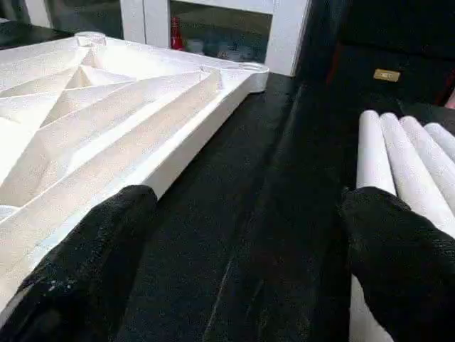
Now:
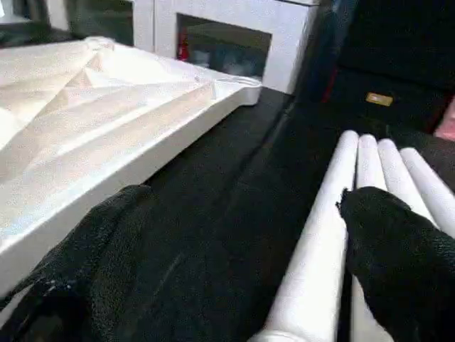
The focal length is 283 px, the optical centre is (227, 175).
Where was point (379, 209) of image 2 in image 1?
on the gripper
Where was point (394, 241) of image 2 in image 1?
on the gripper
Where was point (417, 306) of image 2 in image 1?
on the gripper
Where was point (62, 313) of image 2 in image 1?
on the gripper
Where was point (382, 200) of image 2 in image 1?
on the gripper
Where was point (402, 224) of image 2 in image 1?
on the gripper
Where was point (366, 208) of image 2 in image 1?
on the gripper
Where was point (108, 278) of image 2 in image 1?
on the gripper
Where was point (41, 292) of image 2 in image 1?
on the gripper
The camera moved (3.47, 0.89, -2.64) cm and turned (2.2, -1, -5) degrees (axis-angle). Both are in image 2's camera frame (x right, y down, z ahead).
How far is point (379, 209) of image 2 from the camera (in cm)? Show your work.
Same point in image 1: it moves with the camera, so can't triangulate
Depth by eye: about 8.0 cm
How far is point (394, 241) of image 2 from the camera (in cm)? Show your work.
Same point in image 1: it moves with the camera, so can't triangulate
Depth by eye: about 7.1 cm
